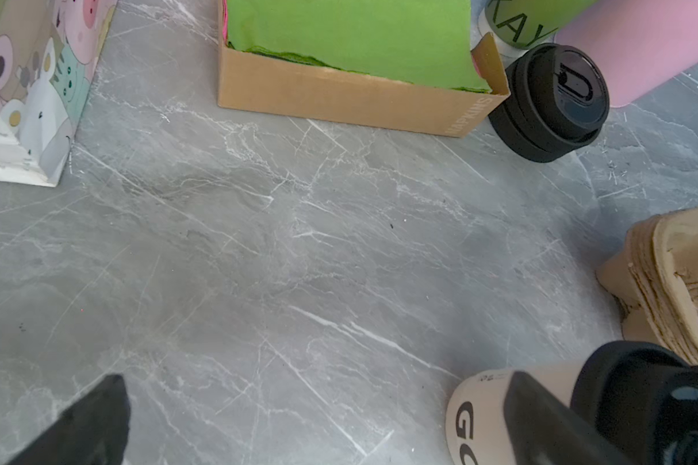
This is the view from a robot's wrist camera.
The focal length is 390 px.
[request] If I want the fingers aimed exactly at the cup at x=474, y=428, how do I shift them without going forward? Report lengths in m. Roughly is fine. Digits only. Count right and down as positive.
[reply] +0.08, +0.12
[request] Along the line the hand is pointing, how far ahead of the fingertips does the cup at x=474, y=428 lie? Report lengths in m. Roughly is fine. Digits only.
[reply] 0.07
